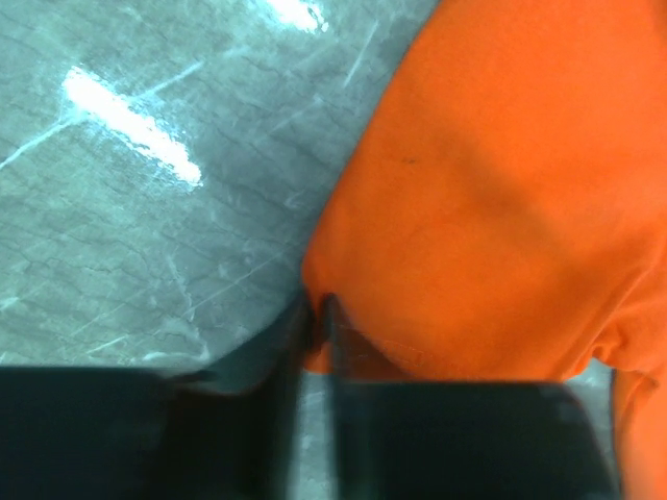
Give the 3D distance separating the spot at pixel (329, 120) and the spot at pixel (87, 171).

approx 7.6 centimeters

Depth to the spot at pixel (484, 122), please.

The spot at pixel (484, 122) sits about 13.1 centimeters away.

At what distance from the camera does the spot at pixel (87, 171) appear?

12.2 centimeters.

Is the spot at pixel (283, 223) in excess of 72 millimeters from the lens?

yes

